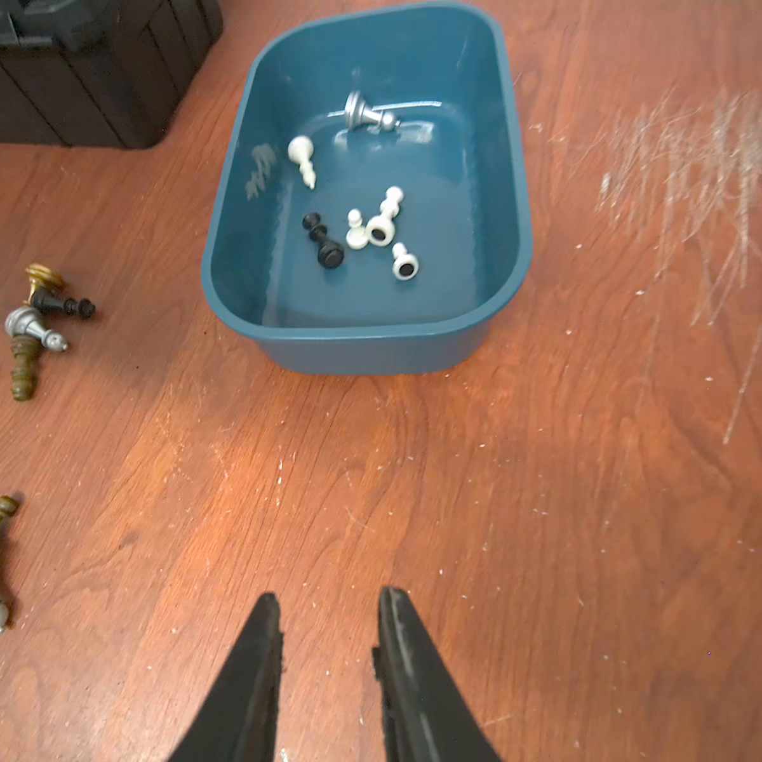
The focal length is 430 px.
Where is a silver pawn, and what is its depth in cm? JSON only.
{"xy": [23, 324], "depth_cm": 29.6}
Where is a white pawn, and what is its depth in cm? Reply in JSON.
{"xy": [302, 147], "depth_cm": 32.5}
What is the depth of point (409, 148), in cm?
32.1
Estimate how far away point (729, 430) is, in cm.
21.1
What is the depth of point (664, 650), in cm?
18.1
